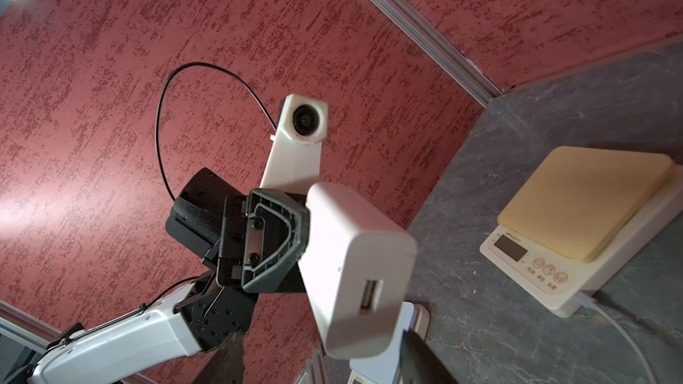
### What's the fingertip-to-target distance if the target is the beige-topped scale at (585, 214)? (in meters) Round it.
about 0.35 metres

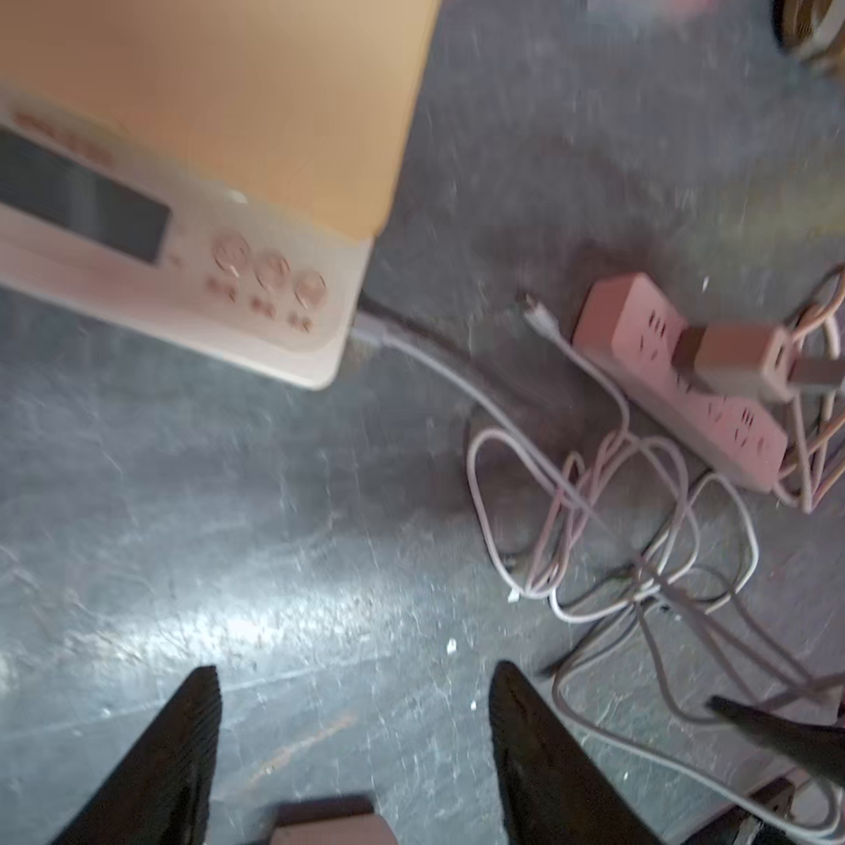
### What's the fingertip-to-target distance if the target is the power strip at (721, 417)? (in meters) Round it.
about 0.32 metres

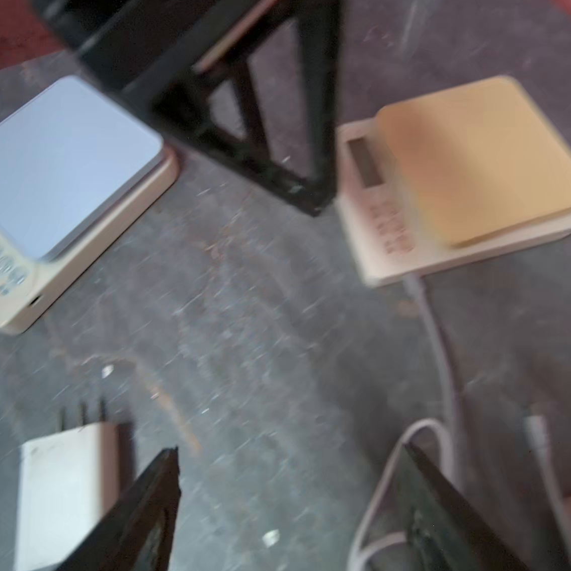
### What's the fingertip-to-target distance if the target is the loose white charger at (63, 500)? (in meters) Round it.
about 0.16 metres

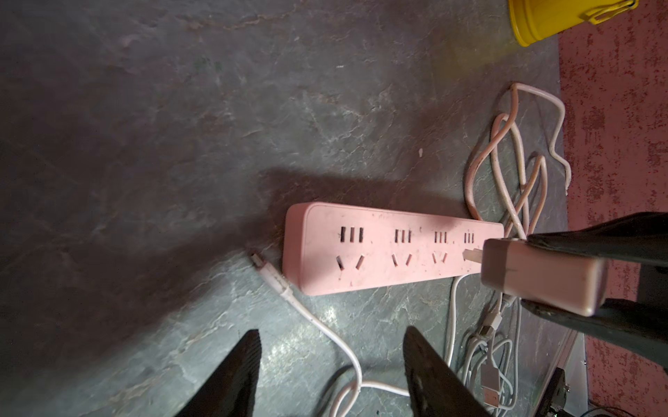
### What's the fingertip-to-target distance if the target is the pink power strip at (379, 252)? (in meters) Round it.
about 0.06 metres

